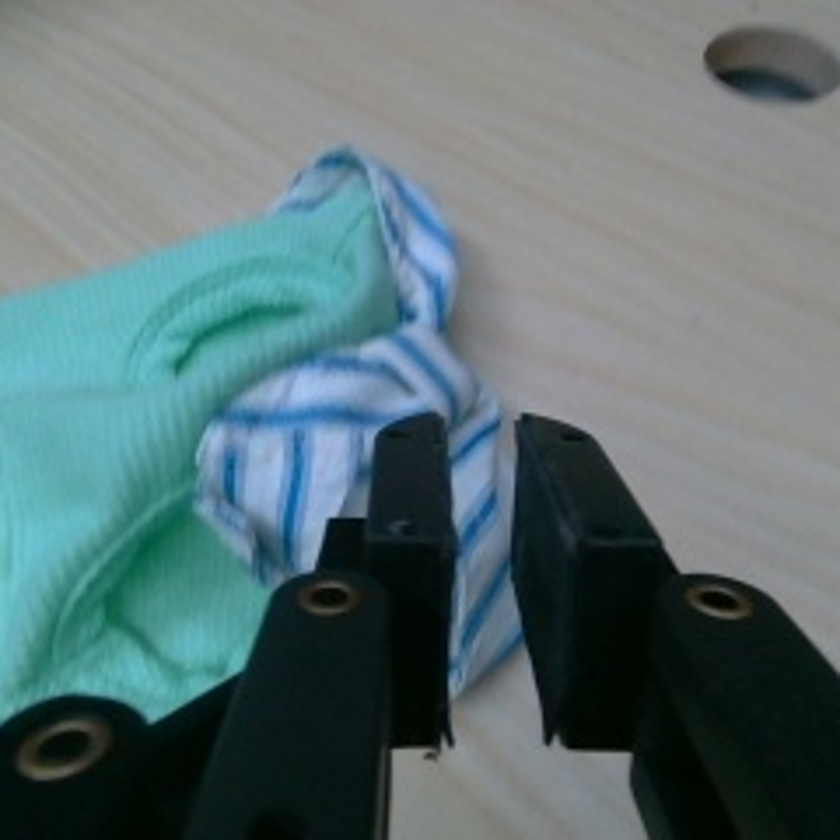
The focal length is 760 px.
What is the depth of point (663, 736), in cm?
6.9
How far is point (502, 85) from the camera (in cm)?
28.0
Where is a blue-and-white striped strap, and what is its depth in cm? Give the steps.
Location: (362, 404)
Endpoints: (203, 434), (500, 415)
Size in the image = √((500 - 203)² + (434 - 415)²) = 298 px
Actual size ≈ 7.3 cm
Distance from the camera = focal length × actual size / size in the image = 760 × 7.3 / 298 = 18.6 cm
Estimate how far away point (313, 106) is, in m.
0.280
